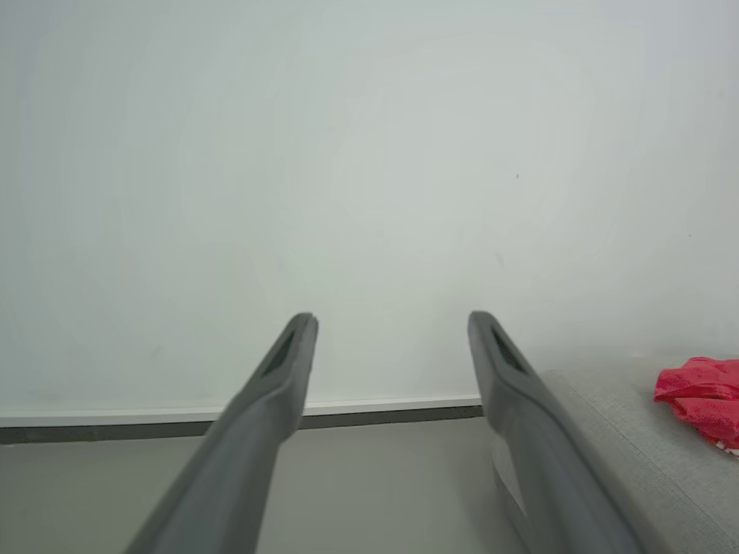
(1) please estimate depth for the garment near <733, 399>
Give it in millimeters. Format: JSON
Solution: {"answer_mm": 422}
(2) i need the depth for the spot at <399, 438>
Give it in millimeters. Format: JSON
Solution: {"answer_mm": 830}
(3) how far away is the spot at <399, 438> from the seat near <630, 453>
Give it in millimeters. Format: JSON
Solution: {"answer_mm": 479}
